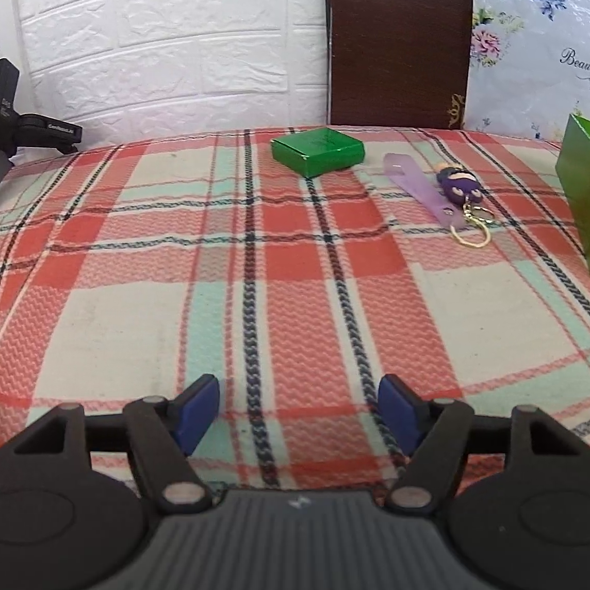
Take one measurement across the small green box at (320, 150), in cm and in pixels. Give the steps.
Actual size ~ 7.1 cm
Edge pixels: (278, 162), (359, 140)
Size in pixels = sqrt((359 - 278)**2 + (162 - 140)**2) = 84 px
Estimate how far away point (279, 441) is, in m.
0.141
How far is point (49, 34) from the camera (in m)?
0.302
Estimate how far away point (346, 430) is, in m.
0.145
